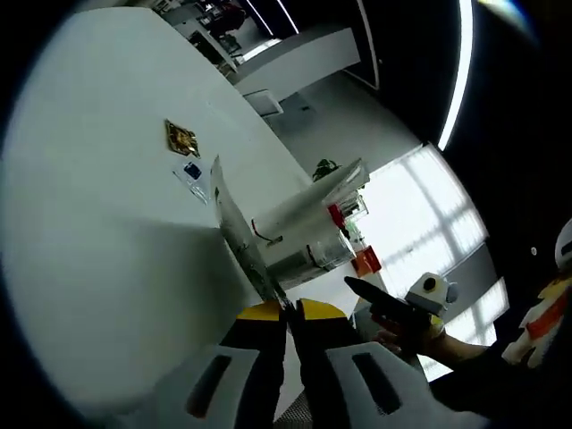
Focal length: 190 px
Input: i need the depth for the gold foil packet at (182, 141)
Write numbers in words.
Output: twenty-three centimetres
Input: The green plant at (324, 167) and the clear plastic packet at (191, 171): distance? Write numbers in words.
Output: ninety-five centimetres
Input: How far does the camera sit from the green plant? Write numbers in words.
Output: one hundred nine centimetres
